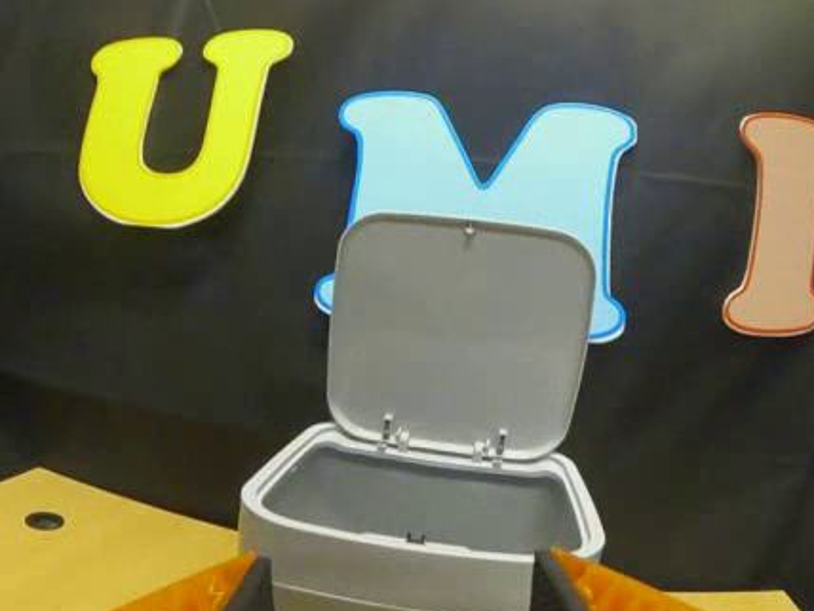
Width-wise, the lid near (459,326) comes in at 18.2 cm.
